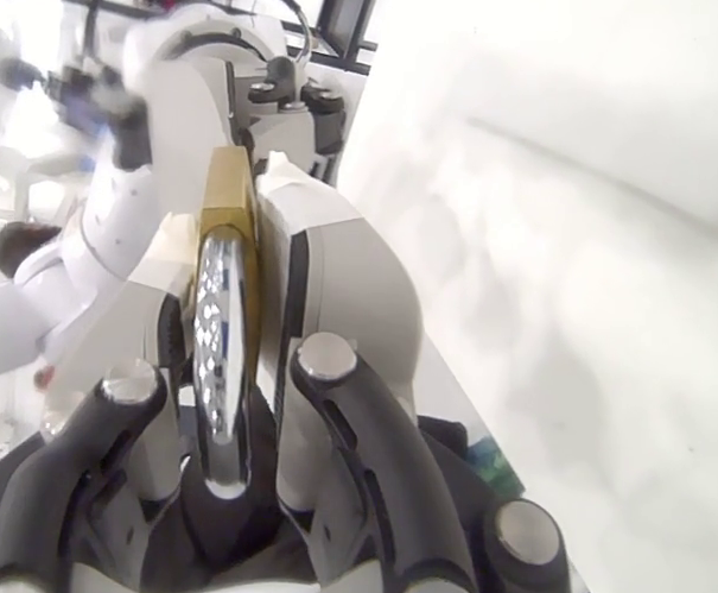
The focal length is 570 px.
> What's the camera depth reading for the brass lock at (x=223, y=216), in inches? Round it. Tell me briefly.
Around 4 inches.
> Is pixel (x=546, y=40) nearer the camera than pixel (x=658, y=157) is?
No.
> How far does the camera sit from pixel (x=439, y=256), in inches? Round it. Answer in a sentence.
It's about 16 inches away.
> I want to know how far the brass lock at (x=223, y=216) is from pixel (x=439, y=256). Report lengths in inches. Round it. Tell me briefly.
Somewhere around 12 inches.
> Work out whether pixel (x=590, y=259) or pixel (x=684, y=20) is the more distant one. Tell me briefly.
Farther: pixel (x=590, y=259)
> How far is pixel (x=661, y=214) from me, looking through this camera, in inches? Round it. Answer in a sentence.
I'd estimate 10 inches.
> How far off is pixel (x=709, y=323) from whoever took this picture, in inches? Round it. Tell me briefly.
Close to 9 inches.
